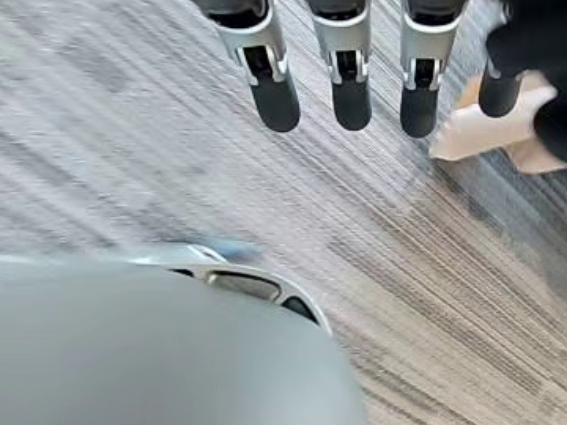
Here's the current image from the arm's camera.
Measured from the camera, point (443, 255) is 69 centimeters away.
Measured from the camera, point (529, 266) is 74 centimeters away.
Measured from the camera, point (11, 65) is 53 centimeters away.
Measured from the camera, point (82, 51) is 54 centimeters away.
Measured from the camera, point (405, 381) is 70 centimeters away.
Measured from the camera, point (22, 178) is 55 centimeters away.
